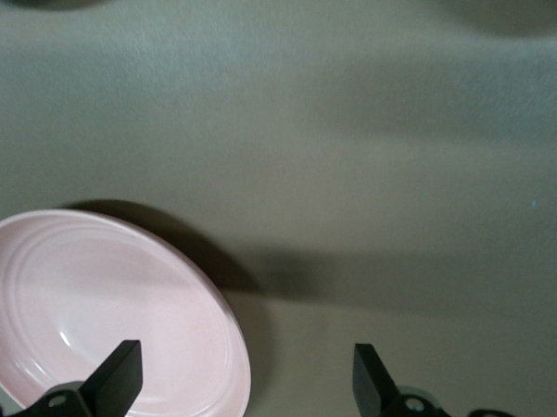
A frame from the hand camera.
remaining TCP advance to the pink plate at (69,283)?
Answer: approx. 7.7 cm
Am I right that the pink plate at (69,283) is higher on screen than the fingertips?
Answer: yes
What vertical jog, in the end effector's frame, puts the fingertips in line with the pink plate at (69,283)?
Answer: 1.7 cm up
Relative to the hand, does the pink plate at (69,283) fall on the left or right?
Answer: left
